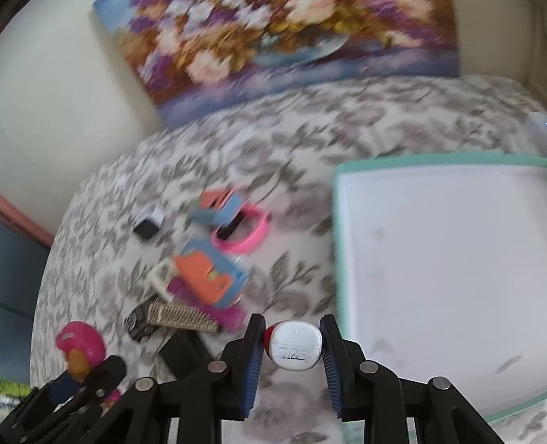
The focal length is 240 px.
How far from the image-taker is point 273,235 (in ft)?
0.808

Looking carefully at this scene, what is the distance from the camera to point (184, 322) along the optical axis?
8.24 inches

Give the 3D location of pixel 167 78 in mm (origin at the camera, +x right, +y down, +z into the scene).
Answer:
(-210, -292, 391)

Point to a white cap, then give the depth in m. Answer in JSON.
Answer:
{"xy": [294, 343], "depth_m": 0.083}

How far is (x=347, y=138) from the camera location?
28.3cm

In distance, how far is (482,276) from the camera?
0.484ft

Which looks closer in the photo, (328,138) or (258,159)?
(328,138)

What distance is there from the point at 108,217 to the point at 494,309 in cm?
60.1

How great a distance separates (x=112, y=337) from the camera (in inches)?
10.21

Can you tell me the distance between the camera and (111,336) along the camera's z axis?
0.261 m

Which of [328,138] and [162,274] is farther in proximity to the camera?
[328,138]

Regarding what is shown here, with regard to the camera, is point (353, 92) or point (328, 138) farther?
point (353, 92)

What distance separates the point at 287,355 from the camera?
0.082 m

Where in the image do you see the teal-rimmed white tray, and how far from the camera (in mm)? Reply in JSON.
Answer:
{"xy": [338, 255], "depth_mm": 178}

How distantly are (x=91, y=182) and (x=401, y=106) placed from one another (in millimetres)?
794

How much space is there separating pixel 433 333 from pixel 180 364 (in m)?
0.217

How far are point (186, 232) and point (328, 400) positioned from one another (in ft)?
0.811

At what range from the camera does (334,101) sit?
334 mm

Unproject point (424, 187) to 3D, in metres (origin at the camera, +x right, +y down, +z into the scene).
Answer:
(0.149, -0.039, 0.209)
